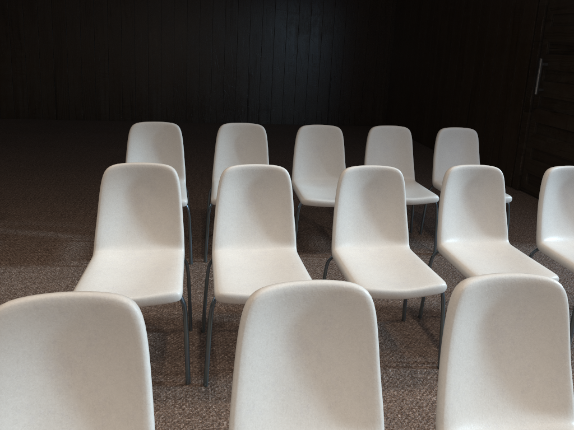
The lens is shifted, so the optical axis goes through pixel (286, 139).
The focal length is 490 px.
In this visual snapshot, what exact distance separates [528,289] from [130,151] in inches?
110

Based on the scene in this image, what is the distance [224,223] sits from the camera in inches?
98.2

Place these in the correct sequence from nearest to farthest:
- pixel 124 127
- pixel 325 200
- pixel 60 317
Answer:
pixel 60 317 < pixel 325 200 < pixel 124 127

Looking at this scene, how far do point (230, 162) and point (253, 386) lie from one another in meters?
2.49

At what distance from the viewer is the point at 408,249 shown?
2.62 metres

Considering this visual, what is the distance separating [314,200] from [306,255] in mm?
478

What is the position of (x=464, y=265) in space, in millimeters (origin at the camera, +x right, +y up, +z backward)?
(892, -634, -2470)

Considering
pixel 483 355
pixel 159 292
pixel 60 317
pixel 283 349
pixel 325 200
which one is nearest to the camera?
pixel 60 317

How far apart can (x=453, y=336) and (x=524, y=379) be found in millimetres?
297

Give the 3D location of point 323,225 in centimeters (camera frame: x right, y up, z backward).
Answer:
(31, -73, -418)

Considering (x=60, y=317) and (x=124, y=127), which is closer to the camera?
(x=60, y=317)

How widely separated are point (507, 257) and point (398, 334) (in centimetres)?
72

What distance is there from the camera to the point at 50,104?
8192mm

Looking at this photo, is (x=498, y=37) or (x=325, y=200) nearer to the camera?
(x=325, y=200)

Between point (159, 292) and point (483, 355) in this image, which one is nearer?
point (483, 355)

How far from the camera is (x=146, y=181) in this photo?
2.46 m

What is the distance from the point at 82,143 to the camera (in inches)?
264

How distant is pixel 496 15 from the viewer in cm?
594

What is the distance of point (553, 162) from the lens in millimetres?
5046

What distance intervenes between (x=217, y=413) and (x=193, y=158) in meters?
4.32

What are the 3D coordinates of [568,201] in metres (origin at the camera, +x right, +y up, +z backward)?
(1.66, -0.37, -2.90)

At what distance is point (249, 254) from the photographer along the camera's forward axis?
2.49 meters

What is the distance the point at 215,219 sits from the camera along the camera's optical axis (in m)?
2.47
